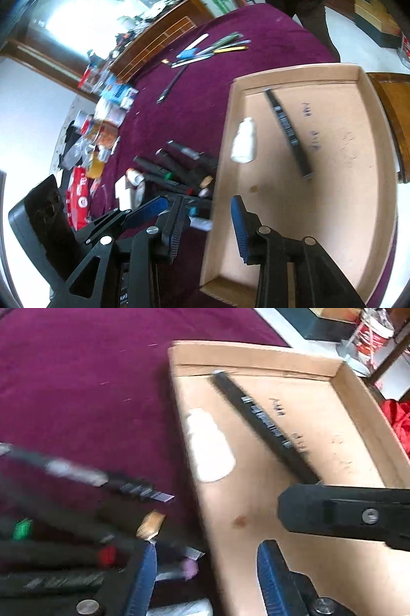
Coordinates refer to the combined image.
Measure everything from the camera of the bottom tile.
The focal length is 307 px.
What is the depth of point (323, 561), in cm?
22.0
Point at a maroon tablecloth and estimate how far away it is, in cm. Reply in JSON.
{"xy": [63, 381], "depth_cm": 25.5}
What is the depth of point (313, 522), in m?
0.105
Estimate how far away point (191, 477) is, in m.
0.238
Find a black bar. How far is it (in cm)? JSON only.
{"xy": [266, 426], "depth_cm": 26.0}
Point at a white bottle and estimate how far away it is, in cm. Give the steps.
Pixel: (210, 448)
Opposite edges: (195, 409), (218, 479)
Apparent size = sqrt((218 - 195)^2 + (479 - 409)^2) = 74 px
True size ≈ 6.0 cm
Depth = focal length * true size / apparent size = 307 * 6.0 / 74 = 24.9 cm
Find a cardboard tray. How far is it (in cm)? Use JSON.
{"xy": [357, 400], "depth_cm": 30.9}
